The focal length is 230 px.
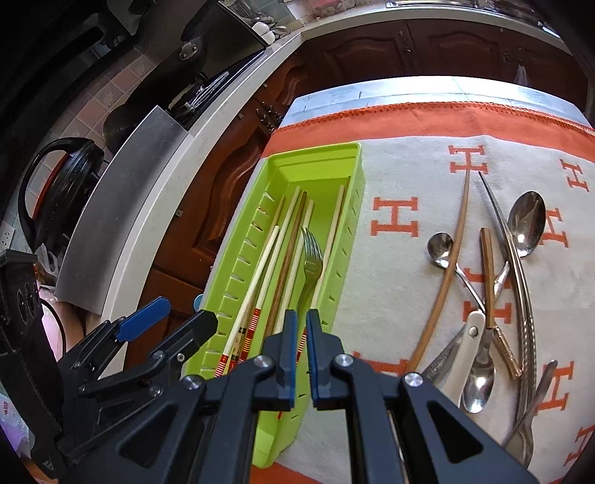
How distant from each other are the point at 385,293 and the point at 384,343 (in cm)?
4.1

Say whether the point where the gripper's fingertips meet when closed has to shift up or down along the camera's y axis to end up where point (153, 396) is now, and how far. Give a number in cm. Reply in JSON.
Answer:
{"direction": "down", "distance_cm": 2.5}

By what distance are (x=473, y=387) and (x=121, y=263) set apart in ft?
1.377

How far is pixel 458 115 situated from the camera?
203 millimetres

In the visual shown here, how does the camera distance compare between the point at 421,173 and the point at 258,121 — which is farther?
the point at 258,121

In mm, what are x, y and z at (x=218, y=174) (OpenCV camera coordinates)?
(-146, -150, 377)

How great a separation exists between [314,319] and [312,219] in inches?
5.94

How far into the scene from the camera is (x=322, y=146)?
0.720 ft

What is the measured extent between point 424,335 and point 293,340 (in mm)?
112

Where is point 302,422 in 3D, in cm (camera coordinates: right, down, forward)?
(0.4, 14.4, 16.0)

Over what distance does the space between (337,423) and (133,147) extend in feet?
1.449

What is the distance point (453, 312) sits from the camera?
5.64 inches

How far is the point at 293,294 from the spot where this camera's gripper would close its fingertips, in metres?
0.087

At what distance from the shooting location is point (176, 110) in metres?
0.504

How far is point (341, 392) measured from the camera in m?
0.068

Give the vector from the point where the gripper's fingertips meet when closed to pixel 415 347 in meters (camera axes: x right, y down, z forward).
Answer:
(0.089, 0.033, 0.019)

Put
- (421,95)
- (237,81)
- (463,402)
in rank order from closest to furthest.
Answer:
1. (463,402)
2. (421,95)
3. (237,81)

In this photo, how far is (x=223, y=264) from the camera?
217mm

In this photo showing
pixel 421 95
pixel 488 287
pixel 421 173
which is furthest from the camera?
pixel 421 95

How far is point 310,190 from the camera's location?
26.2 centimetres

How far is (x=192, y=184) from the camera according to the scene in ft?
1.082

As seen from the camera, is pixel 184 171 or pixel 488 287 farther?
pixel 184 171

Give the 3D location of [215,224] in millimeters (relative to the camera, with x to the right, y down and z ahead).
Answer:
(-153, -59, 398)

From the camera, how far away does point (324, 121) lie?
12.43 inches

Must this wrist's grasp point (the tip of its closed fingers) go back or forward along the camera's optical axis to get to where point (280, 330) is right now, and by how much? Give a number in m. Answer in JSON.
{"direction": "forward", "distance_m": 0.073}

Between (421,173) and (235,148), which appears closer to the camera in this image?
(421,173)

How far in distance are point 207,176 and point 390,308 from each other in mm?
348
